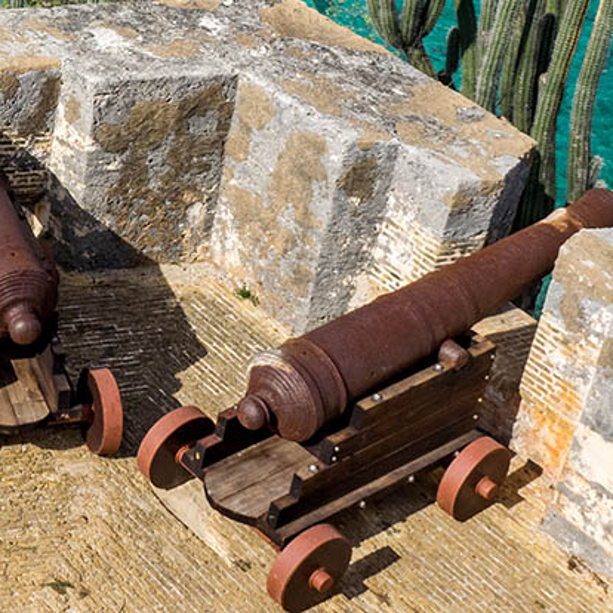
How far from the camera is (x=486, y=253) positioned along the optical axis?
6.33 meters

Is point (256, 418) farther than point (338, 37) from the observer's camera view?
No

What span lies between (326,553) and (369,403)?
0.68m

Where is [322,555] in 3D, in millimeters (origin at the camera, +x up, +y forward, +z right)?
(-1082, 5755, 65)

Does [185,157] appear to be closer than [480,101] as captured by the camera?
Yes

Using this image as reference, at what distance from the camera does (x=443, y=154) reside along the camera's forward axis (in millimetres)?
6958

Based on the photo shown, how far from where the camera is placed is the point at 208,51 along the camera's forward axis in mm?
7503

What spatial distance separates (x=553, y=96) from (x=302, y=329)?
121 inches

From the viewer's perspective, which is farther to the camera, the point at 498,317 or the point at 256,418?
the point at 498,317

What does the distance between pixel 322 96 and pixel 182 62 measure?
82cm

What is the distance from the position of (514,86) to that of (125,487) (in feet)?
16.2

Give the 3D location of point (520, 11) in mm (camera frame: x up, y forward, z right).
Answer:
(2121, 9327, 1536)

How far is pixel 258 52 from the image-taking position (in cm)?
761

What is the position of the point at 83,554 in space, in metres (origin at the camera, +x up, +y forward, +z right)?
(-1.12, 5.92, -1.01)

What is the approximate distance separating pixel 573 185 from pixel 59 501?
485 cm

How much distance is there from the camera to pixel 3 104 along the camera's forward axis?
713 centimetres

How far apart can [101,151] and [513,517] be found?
2.98 meters

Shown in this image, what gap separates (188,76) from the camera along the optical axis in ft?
23.7

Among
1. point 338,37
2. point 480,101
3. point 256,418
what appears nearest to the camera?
point 256,418

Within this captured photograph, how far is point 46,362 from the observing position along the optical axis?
20.3ft

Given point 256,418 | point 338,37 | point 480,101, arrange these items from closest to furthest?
1. point 256,418
2. point 338,37
3. point 480,101

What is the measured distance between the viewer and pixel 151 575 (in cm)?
590

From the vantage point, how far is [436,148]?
701 cm
